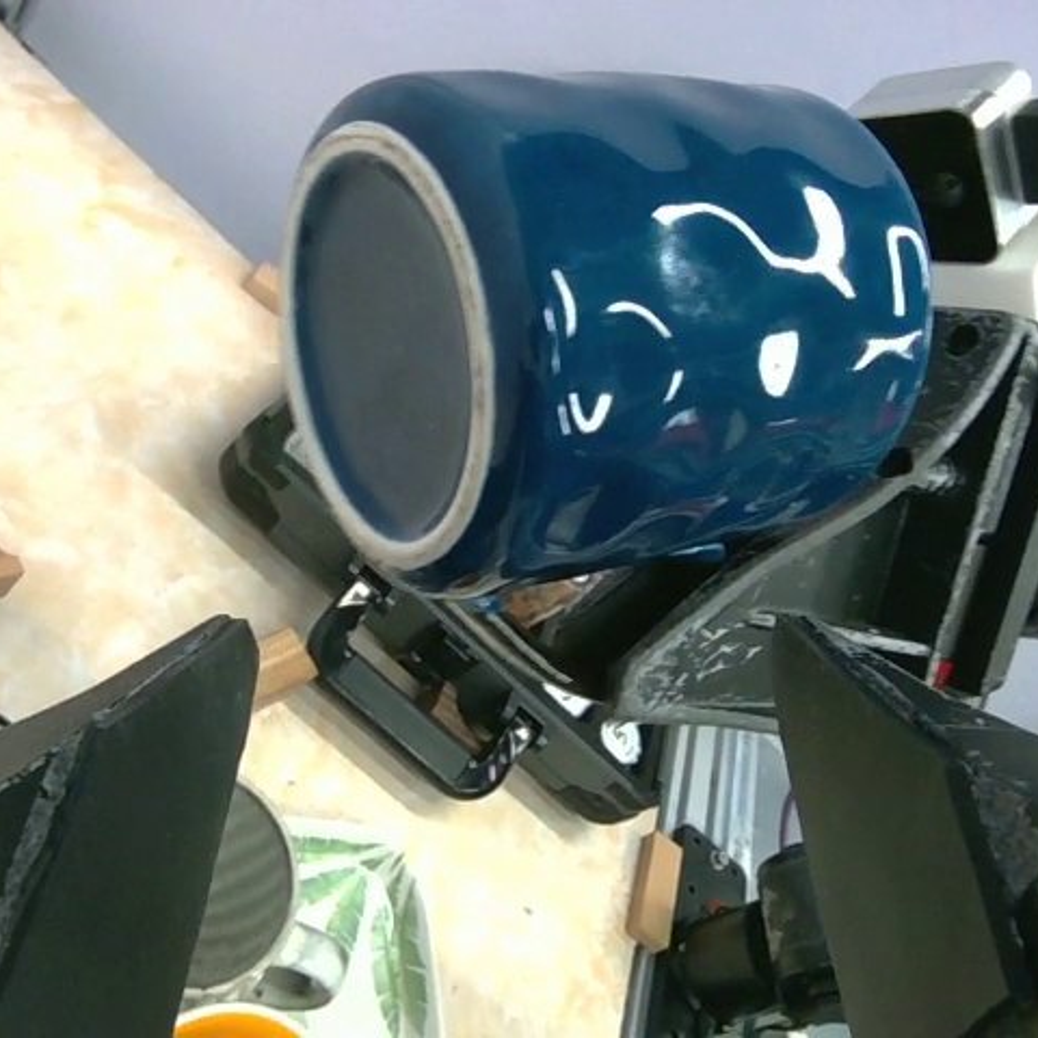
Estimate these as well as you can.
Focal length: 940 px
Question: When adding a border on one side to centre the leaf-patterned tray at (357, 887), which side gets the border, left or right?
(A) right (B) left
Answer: (B) left

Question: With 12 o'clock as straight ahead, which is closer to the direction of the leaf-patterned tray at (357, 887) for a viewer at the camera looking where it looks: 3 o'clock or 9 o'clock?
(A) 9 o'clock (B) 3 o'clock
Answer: (A) 9 o'clock

